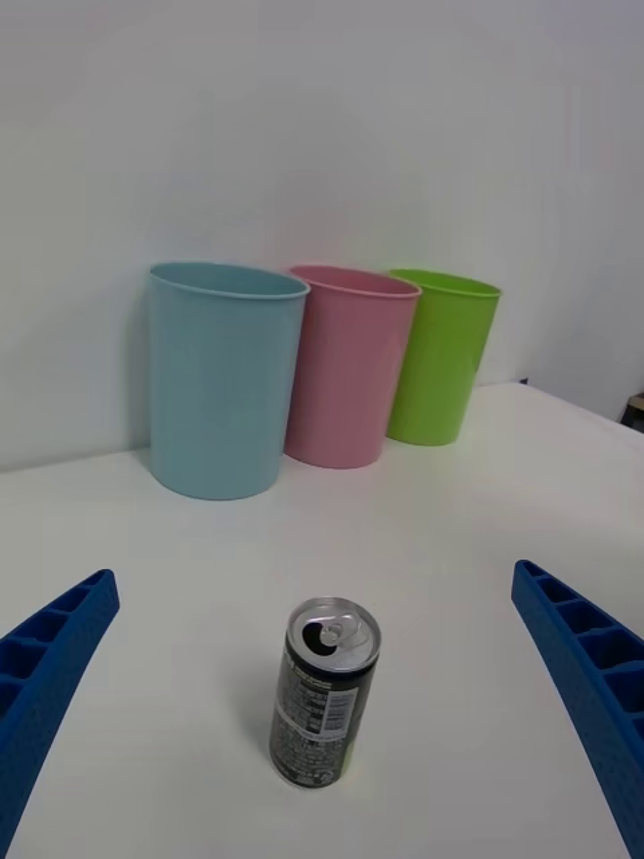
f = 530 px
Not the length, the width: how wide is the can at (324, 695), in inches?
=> Around 2.0 inches.
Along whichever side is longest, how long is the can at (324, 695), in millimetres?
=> Around 113 millimetres.
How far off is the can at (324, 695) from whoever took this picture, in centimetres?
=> Around 27.4 centimetres.
